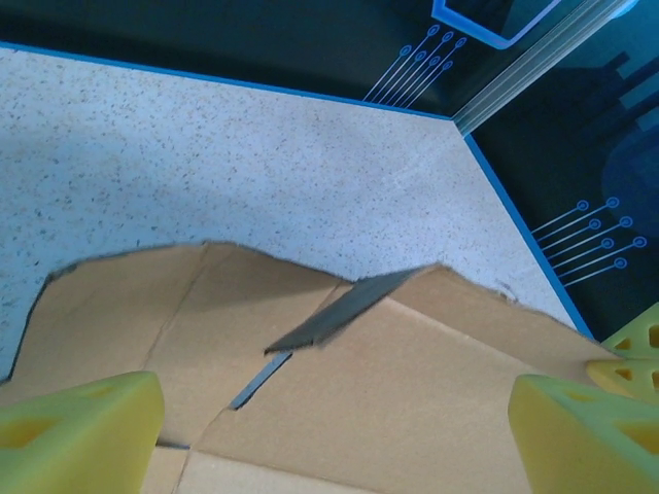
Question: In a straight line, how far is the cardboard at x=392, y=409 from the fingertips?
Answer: roughly 14.8 cm

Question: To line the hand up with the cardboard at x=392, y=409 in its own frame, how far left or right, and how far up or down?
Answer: right 3.3 cm, down 11.1 cm

